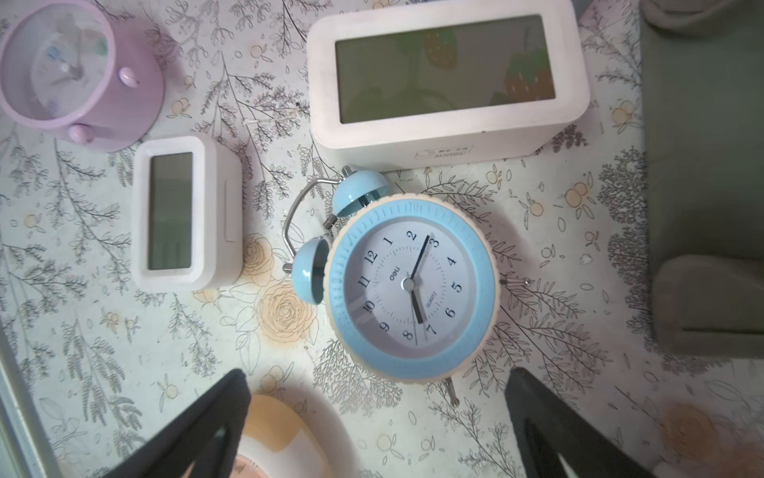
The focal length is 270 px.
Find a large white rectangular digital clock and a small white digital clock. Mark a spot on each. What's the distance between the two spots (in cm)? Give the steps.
Large white rectangular digital clock: at (446, 78), depth ≈ 13.8 cm
Small white digital clock: at (186, 216), depth ≈ 15.7 cm
Gap across the image ≈ 16.1 cm
Depth gap = 15.7 − 13.8 = 1.9 cm
Straight-line distance = √(gap across the image² + depth gap²) = √(16.1² + 1.9²) = 16.2 cm
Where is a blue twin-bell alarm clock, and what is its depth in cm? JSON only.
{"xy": [413, 285], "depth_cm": 12.8}
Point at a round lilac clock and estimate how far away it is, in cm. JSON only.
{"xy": [70, 70], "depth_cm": 17.3}
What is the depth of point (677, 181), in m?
0.163
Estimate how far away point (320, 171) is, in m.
0.186
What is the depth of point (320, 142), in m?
0.137
